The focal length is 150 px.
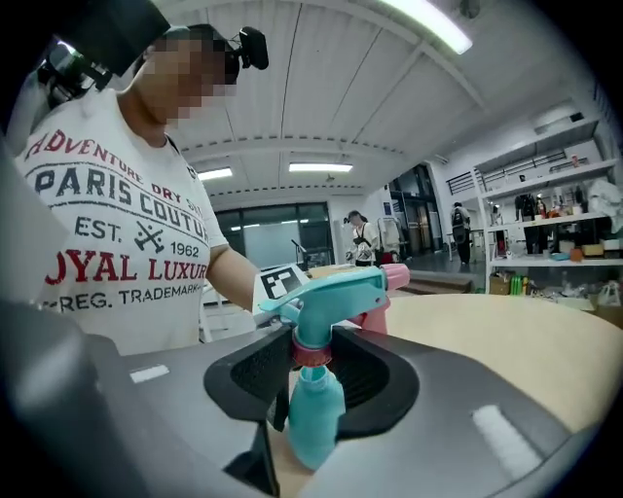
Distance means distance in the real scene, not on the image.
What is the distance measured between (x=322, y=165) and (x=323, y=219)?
2.21 m

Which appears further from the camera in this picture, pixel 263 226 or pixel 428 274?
pixel 263 226

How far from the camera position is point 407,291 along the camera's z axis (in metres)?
2.59

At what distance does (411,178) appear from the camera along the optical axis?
4.70 metres

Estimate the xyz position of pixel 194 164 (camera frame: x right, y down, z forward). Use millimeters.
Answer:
(-2120, -1605, 1989)

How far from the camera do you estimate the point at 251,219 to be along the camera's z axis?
4022 millimetres

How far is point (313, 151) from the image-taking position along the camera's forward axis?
84.34 inches

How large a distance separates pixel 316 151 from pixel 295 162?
0.41 metres

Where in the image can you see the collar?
(312,351)

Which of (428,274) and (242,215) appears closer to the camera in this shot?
(428,274)

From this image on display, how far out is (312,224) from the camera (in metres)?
4.40

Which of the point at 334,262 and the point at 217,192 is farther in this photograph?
the point at 334,262

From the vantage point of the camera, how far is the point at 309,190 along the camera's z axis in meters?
3.99

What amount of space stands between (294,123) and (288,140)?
33.0 cm

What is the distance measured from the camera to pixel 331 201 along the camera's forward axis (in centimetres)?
418.4

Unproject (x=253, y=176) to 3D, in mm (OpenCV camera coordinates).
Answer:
(-1294, -1716, 2919)

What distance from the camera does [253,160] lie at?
7.856 feet

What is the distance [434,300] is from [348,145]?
2717 millimetres
